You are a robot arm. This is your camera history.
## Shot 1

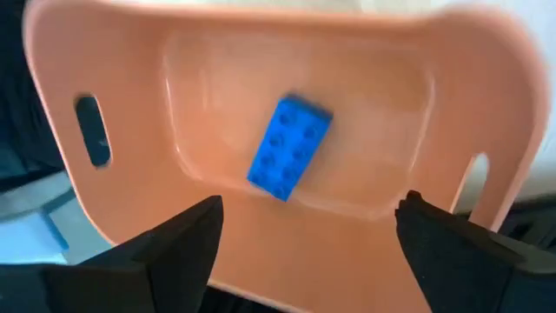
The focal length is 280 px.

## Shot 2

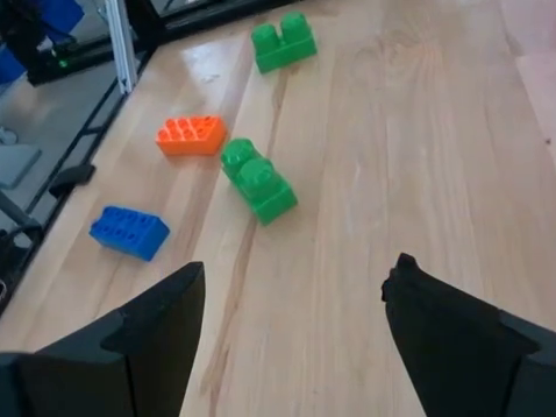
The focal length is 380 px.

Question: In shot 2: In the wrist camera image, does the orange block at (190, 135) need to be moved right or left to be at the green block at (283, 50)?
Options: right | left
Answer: right

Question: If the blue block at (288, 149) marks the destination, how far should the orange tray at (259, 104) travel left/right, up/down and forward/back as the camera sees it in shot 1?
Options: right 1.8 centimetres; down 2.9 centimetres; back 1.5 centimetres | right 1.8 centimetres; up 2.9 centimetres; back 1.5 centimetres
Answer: right 1.8 centimetres; down 2.9 centimetres; back 1.5 centimetres

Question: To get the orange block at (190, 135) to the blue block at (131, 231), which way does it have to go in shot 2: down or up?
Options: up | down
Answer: down

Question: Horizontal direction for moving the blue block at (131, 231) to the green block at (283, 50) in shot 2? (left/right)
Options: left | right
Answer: right

